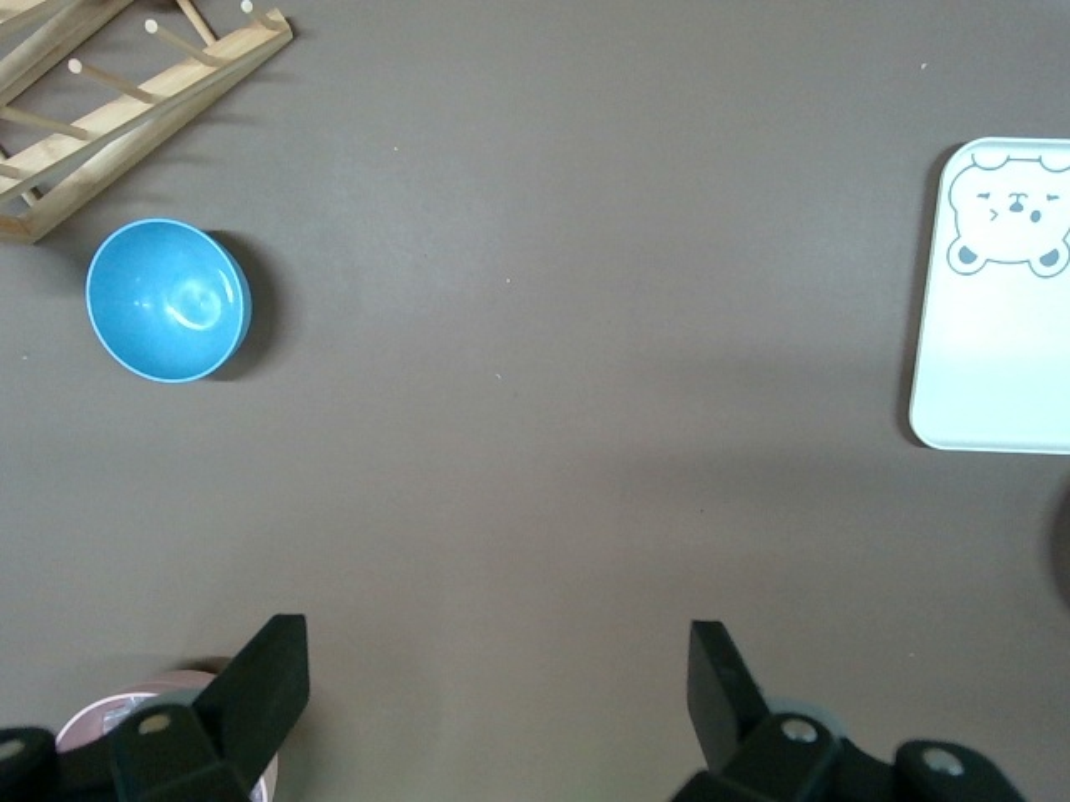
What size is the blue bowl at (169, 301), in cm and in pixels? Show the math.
Physical span ≈ 13.2 cm
Edge pixels: (112, 354), (221, 245)
Span in pixels = sqrt((221 - 112)^2 + (354 - 245)^2) = 154 px
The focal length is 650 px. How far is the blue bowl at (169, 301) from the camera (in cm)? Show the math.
Distance from the camera = focal length * physical span / span in pixels = 650 * 13.2 / 154 = 55.7 cm
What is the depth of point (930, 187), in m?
0.552
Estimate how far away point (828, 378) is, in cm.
58.2
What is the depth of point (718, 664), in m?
0.128
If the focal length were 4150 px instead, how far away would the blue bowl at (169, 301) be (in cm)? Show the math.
Distance from the camera = focal length * physical span / span in pixels = 4150 * 13.2 / 154 = 355.7 cm
